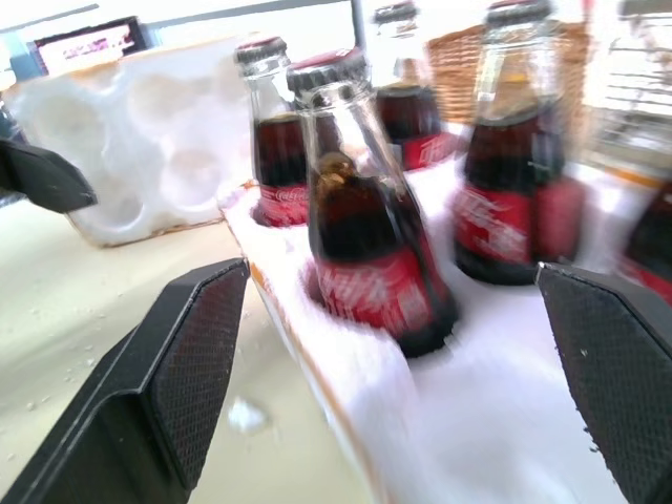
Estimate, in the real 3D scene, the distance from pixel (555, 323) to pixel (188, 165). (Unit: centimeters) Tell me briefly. Straight-line distance, pixel (555, 323) to pixel (188, 165): 40.7 cm.
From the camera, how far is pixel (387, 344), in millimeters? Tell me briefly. The distance from the camera to pixel (387, 344) is 152 mm.
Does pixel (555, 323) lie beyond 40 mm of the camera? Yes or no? Yes.
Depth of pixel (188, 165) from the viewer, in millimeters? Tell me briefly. The distance from the camera to pixel (188, 165) is 432 mm.
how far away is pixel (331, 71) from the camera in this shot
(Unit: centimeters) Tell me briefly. Pixel (331, 71) is at a depth of 14.0 cm.
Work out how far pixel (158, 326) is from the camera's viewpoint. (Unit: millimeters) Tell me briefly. From the viewpoint of this photo, pixel (158, 326) is 67 mm away.
